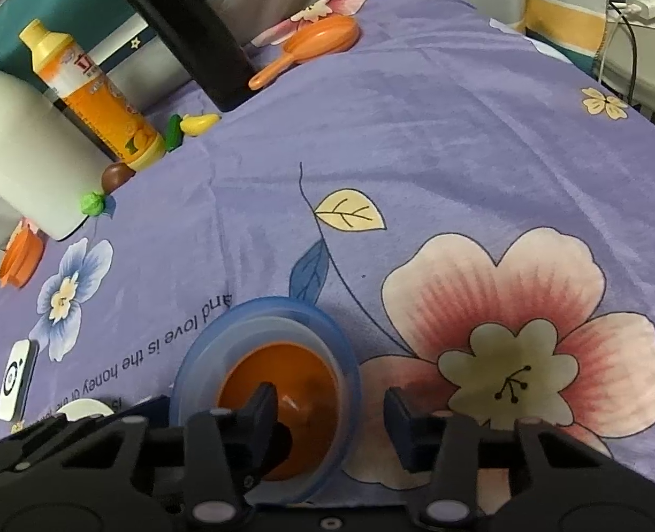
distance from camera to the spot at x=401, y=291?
Around 8.4 inches.
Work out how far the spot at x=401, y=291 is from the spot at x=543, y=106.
Close to 7.1 inches.
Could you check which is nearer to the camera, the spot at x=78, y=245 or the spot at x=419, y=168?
I'd say the spot at x=419, y=168.
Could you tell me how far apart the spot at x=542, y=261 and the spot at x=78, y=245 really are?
~19.5 inches
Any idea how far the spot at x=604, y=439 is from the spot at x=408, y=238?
About 6.0 inches.
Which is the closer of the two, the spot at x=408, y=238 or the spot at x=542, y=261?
The spot at x=542, y=261 is in front.
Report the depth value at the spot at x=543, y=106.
The spot at x=543, y=106 sits about 9.6 inches away.
